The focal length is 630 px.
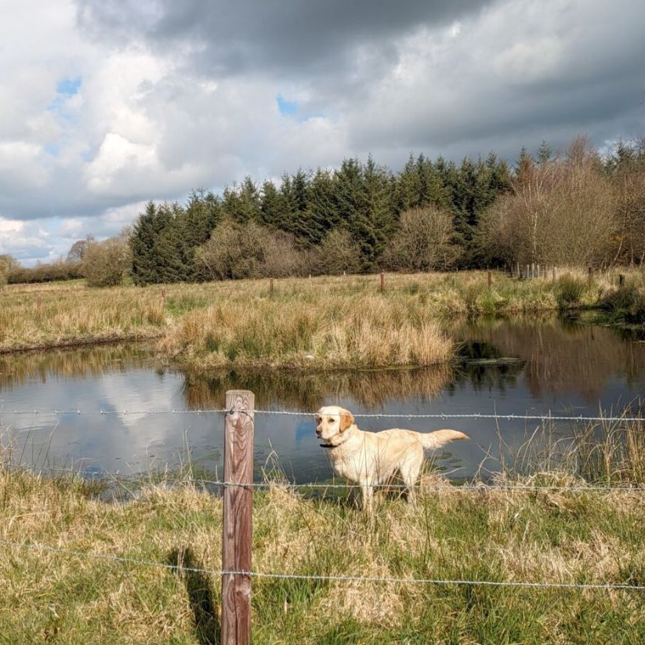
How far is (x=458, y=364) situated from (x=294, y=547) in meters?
10.7

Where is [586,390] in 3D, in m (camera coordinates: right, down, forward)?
(4.74, 1.22, 11.10)

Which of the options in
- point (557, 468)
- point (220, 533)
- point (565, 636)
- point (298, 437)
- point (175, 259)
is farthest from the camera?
point (175, 259)

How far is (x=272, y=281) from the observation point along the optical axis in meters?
29.8

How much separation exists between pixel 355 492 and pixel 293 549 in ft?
6.25

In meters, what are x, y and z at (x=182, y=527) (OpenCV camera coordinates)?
(-1.00, 1.48, 4.67)

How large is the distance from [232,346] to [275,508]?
11.0 m

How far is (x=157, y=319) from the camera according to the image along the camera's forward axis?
23281 millimetres

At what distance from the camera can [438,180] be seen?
179 feet

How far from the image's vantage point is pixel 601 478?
5.84 metres

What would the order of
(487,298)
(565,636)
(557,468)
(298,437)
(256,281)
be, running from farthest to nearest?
(256,281)
(487,298)
(298,437)
(557,468)
(565,636)

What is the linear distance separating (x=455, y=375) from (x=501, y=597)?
1014cm

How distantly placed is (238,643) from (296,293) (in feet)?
75.4

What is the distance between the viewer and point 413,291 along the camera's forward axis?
1031 inches

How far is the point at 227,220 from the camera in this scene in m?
55.2

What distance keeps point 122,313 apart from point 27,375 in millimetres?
7320

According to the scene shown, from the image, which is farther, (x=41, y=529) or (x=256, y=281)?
(x=256, y=281)

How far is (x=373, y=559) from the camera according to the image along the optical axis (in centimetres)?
387

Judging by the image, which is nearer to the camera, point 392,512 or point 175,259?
point 392,512

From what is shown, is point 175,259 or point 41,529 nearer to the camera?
point 41,529

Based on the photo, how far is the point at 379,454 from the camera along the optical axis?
17.7ft

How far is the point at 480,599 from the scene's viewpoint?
10.9ft

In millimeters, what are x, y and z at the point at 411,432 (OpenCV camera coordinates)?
(794, 977, 5629)
